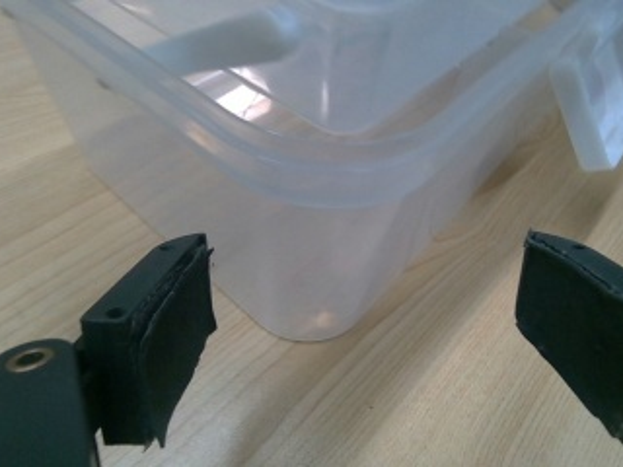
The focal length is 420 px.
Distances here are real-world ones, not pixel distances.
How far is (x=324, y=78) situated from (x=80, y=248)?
0.18 meters

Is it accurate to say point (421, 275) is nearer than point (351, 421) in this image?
No

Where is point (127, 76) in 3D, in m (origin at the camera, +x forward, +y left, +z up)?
(0.103, 0.044, 0.038)

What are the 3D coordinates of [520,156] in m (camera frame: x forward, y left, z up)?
(0.247, -0.124, 0.046)

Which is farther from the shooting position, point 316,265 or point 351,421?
point 351,421

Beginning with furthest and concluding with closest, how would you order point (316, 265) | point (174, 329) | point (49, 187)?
point (49, 187)
point (316, 265)
point (174, 329)

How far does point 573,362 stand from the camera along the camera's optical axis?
80 millimetres

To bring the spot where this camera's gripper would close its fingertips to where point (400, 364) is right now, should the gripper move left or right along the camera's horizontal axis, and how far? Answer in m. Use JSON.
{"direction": "right", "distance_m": 0.023}

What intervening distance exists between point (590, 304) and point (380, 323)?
10.7 centimetres

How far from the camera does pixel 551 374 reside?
167mm

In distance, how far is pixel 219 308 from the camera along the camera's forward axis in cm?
17.6

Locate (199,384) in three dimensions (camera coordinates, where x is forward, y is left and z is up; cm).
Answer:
(15.7, 4.1, -5.6)

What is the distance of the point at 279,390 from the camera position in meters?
0.16

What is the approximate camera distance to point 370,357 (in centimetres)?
16.7

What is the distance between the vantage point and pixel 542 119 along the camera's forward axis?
267mm

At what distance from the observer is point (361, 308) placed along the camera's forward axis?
167 mm

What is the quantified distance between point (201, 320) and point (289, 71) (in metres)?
0.23

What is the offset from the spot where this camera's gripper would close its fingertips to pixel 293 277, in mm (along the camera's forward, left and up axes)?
(15, 17, -6)

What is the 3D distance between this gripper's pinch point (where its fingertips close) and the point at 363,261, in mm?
23

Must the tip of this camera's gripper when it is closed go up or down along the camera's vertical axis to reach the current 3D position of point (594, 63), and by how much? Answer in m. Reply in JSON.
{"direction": "up", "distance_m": 0.073}

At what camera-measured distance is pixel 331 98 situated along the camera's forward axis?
0.27 m

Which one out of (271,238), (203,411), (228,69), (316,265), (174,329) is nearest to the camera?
(174,329)

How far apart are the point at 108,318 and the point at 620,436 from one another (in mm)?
86

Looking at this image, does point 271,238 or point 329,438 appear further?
point 329,438

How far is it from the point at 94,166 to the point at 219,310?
0.327ft

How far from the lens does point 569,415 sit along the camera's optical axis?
0.518ft
